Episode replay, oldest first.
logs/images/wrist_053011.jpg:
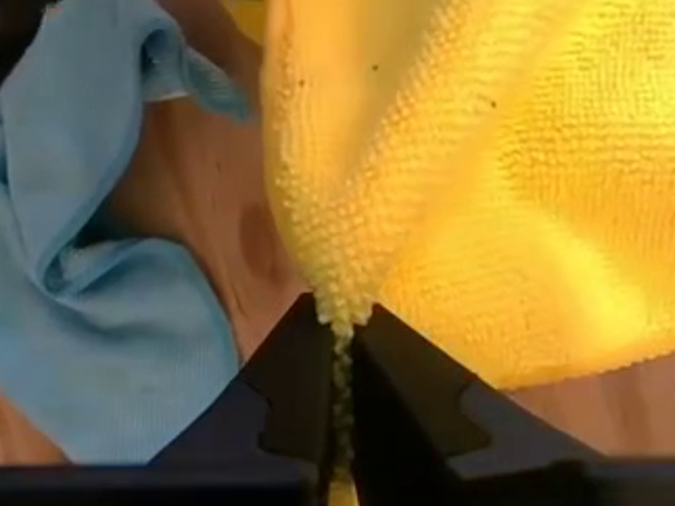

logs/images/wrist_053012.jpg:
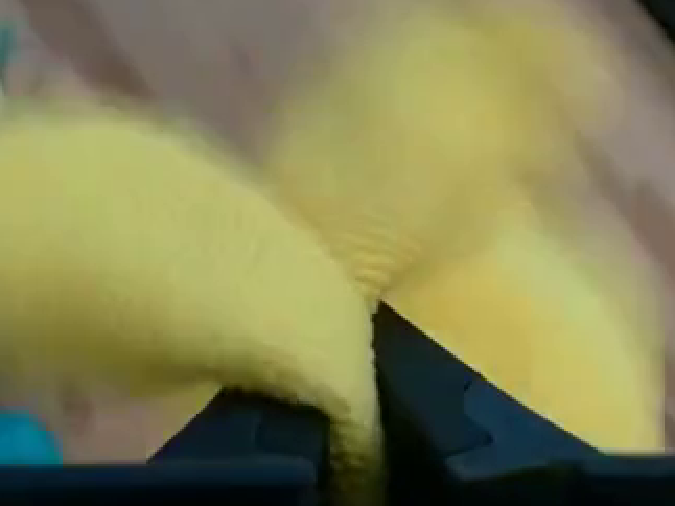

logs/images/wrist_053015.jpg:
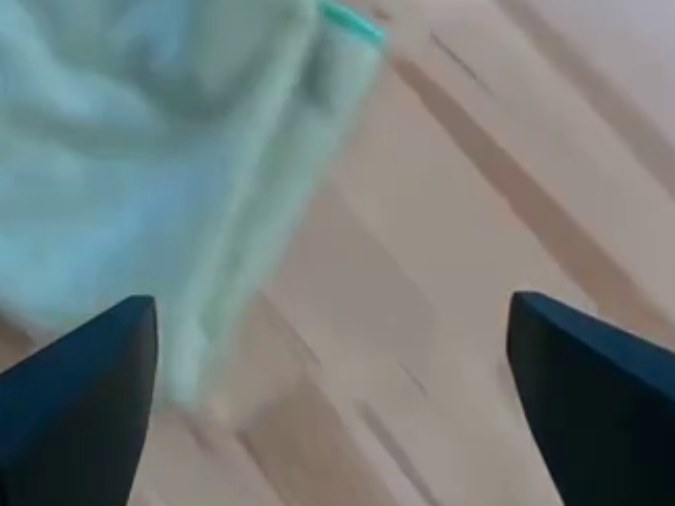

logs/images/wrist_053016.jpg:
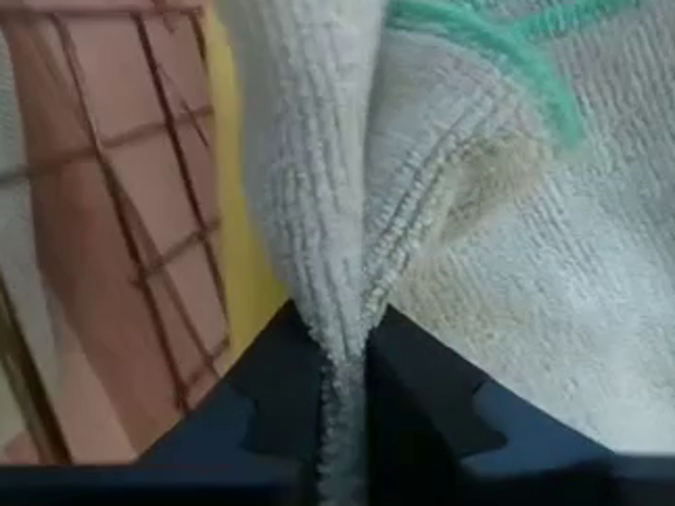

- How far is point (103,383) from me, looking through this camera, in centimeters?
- 24.0 cm
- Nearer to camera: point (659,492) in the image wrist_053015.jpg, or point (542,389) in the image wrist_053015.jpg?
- point (659,492) in the image wrist_053015.jpg
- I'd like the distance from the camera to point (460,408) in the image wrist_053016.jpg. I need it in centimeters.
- 7.0 cm
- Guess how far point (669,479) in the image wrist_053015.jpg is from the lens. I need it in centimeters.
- 7.5 cm
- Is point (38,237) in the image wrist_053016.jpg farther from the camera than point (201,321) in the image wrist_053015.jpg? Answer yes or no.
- no
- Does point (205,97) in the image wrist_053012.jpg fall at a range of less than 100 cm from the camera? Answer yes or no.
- yes
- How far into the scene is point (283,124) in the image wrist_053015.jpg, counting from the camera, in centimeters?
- 25.6 cm
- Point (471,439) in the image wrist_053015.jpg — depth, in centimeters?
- 25.4 cm
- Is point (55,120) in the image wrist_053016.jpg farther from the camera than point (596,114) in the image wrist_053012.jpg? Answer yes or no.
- no
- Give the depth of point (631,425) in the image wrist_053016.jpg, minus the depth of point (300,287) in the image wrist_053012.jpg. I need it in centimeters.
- 6.0 cm
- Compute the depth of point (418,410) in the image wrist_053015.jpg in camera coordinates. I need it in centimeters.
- 25.5 cm
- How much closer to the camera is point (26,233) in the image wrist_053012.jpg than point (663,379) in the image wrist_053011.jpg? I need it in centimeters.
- 13.2 cm
